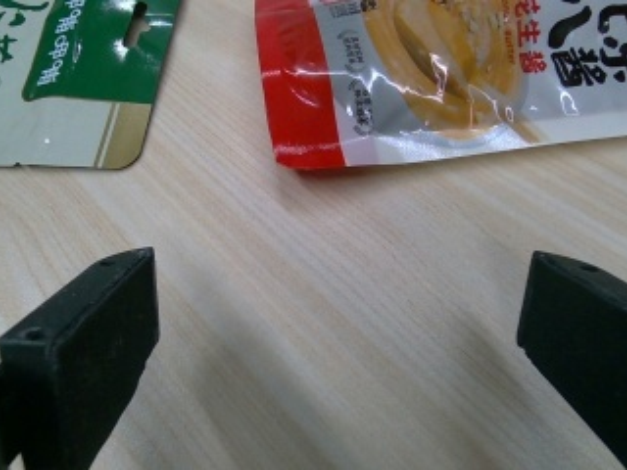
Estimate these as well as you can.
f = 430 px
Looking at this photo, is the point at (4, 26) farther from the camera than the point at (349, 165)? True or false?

true

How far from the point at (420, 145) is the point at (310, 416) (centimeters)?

8.3cm

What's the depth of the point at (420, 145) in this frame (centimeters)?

13.0cm

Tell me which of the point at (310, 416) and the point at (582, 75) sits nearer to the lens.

the point at (310, 416)

